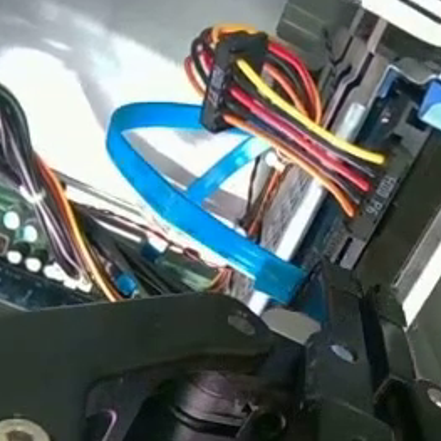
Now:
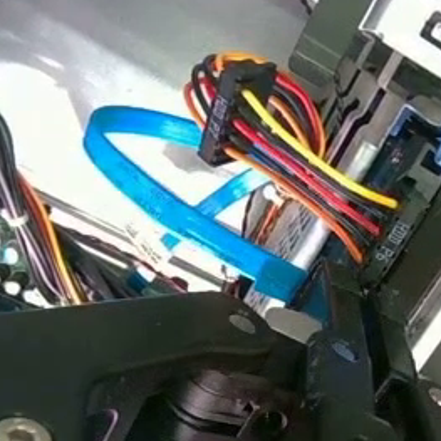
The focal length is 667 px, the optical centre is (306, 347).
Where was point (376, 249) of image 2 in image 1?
[366, 202]
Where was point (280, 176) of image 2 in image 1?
[278, 141]
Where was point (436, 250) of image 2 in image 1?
[425, 202]
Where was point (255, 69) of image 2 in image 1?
[248, 39]
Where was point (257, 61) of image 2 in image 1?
[249, 31]
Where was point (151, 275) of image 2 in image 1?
[163, 245]
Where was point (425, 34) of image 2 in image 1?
out of view
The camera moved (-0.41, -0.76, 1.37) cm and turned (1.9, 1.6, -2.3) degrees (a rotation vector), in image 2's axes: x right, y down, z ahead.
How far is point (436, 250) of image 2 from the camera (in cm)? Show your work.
In image 1: (425, 202)
Lens distortion: small
Without the rotation = (425, 202) rotated by (-1.9, -1.6, 2.3) degrees = (410, 230)
Disparity in x = 410 - 436 = -26 px
Pixels from centre = 410 - 306 = 104 px
Depth = (focal length * move right - pixels from centre * move ahead) / disparity = (667 * (-0.41) - 104 * 1.37) / (-26) = (-273.47 - 142.48) / (-26) = -415.95 / (-26) = 16.0 cm
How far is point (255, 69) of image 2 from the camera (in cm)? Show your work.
In image 1: (248, 39)
Lens distortion: small
Without the rotation = (248, 39) rotated by (-1.9, -1.6, 2.3) degrees = (242, 62)
Disparity in x = 242 - 255 = -13 px
Pixels from centre = 242 - 306 = -64 px
Depth = (focal length * move right - pixels from centre * move ahead) / disparity = (667 * (-0.41) - (-64) * 1.37) / (-13) = (-273.47 - (-87.68)) / (-13) = -185.79 / (-13) = 14.3 cm
